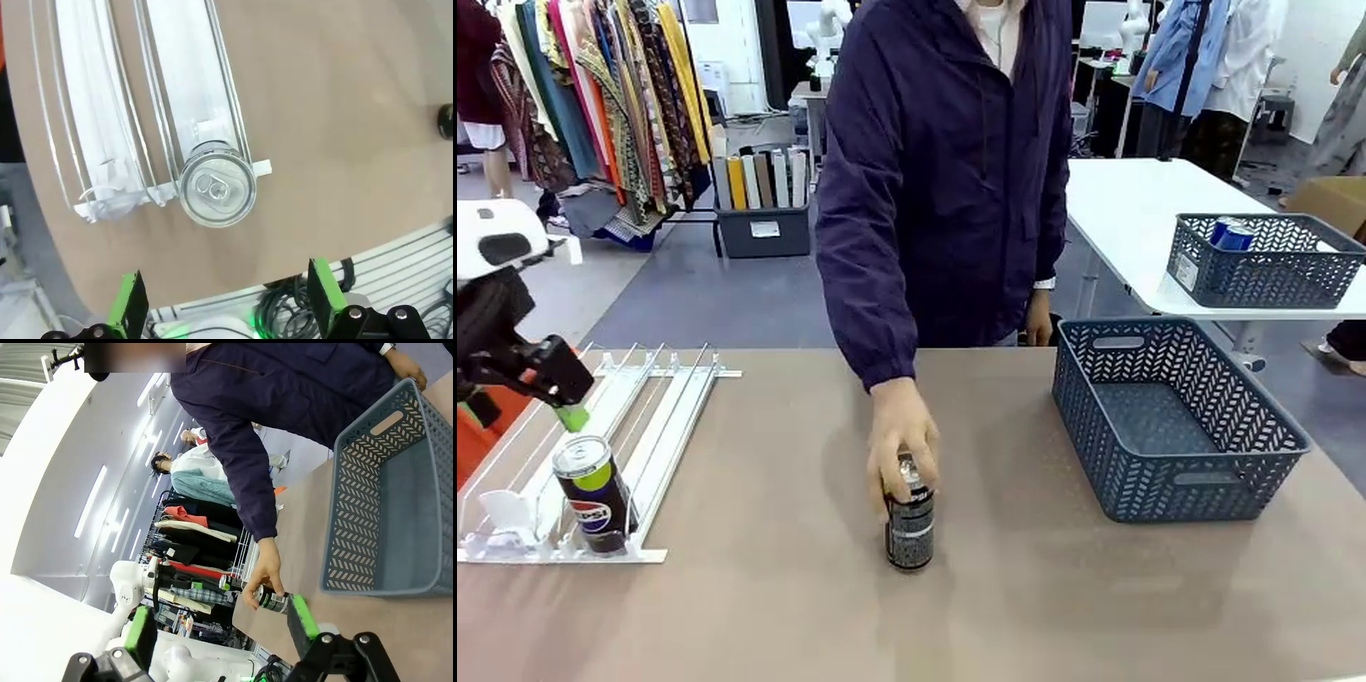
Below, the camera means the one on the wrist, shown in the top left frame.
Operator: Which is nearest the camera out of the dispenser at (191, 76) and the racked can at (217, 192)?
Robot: the racked can
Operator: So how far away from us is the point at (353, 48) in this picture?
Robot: 13.4 in
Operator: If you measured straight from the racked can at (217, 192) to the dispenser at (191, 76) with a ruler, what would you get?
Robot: 6.8 in
